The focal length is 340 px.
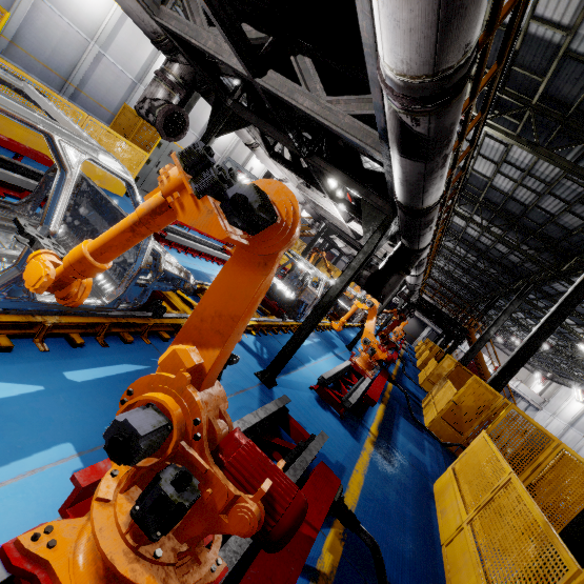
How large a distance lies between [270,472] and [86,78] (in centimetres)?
3048

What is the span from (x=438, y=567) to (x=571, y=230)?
1432 cm

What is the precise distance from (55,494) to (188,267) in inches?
260

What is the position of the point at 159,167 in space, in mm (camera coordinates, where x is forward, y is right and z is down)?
(12034, -4681, -4399)

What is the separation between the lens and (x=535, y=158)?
1108 cm

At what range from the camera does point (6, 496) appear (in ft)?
6.69

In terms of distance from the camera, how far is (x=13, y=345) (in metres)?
2.90

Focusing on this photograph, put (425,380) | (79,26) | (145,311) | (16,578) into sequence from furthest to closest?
1. (79,26)
2. (425,380)
3. (145,311)
4. (16,578)

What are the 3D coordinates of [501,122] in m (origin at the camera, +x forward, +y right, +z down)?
(10.70, 6.79, -5.49)

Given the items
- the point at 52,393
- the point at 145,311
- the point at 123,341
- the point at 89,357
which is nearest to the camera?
the point at 52,393

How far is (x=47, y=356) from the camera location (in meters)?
3.14

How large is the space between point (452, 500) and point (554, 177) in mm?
11230

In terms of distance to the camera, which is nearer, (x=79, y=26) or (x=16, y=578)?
(x=16, y=578)

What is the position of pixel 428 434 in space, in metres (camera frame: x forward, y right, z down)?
(10.06, 4.13, 4.28)

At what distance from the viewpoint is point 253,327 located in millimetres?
7452

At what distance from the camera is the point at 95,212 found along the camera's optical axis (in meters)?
4.10

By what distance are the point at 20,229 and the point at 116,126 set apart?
10278mm

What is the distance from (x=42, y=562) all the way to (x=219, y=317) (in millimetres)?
1289

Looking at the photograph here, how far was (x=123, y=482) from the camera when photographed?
5.41ft

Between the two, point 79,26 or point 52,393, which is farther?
point 79,26

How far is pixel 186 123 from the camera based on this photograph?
5819mm

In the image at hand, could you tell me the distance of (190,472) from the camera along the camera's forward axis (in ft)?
5.20

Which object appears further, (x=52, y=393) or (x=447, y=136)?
(x=52, y=393)
